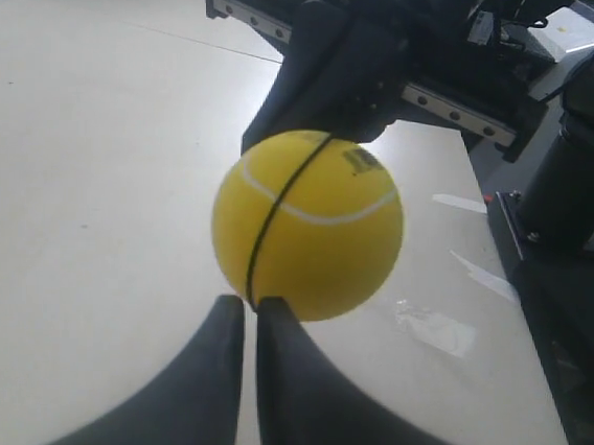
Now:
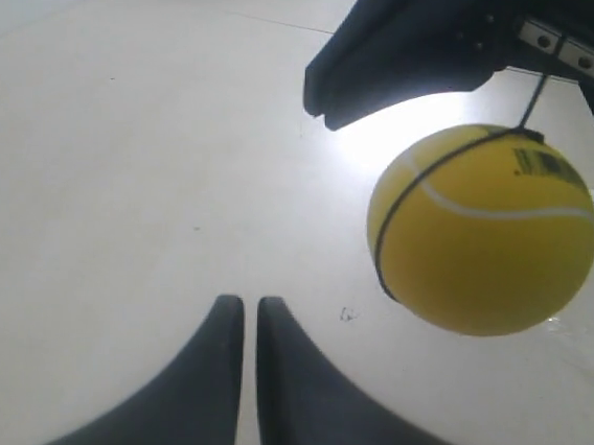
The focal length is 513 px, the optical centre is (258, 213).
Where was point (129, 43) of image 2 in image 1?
[29, 50]
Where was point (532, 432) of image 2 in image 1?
[375, 395]
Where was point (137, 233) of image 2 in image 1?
[23, 230]
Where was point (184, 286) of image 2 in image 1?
[67, 279]
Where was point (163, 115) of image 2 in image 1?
[59, 120]
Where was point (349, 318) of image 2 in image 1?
hidden
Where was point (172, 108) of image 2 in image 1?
[69, 114]
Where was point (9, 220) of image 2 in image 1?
out of view
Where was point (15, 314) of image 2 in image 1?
out of view
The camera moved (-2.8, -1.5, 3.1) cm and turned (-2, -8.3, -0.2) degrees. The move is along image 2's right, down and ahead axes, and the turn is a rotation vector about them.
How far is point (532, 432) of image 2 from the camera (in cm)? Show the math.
Same point in image 1: (375, 395)
Lens distortion: small
Without the rotation = (375, 395) rotated by (2, 8.3, 0.2) degrees = (454, 383)
Parallax in x = 454 - 532 = -78 px
Pixels from centre = 454 - 258 = 196 px
Depth = (focal length · move right - pixels from centre · move ahead) / parallax = (513 · (-2.8) - 196 · 3.1) / (-78) = (-1436.4 - 607.6) / (-78) = -2044 / (-78) = 26.2 cm
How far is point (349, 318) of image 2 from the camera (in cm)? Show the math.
Same point in image 1: hidden, so can't triangulate
Estimated depth ≈ 31.6 cm
